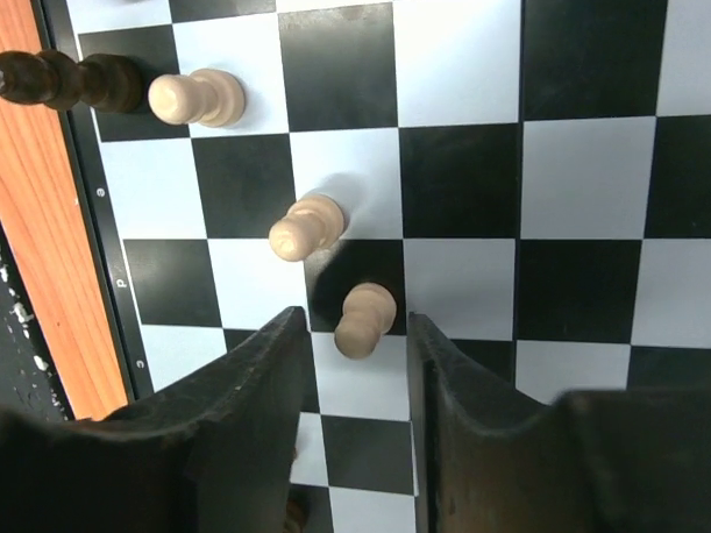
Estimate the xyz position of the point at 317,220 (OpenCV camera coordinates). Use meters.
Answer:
(-0.010, -0.013, 0.137)

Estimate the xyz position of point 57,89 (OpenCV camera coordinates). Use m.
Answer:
(-0.073, -0.044, 0.124)

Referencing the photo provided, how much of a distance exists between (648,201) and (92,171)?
16.7 cm

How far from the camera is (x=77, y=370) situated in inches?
8.58

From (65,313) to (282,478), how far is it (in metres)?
0.141

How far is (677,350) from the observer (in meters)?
0.137

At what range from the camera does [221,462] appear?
7.2cm

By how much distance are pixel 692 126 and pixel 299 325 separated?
0.114 meters

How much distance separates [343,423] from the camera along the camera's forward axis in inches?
6.81

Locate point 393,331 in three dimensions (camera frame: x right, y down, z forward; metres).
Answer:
(0.012, 0.020, 0.157)

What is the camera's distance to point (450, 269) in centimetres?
14.5

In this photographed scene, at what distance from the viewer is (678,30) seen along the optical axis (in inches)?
4.44

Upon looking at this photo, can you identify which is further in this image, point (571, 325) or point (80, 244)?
point (80, 244)

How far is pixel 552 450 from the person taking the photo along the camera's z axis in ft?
0.125

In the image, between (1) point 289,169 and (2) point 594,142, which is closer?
(2) point 594,142

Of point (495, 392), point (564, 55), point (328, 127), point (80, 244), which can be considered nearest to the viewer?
point (495, 392)

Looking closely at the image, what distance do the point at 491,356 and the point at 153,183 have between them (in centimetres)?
11.9

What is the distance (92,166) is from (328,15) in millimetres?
91

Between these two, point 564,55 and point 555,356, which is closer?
point 564,55

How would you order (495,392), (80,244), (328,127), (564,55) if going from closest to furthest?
(495,392) → (564,55) → (328,127) → (80,244)

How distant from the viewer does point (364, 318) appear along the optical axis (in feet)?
0.461

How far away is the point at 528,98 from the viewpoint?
125mm
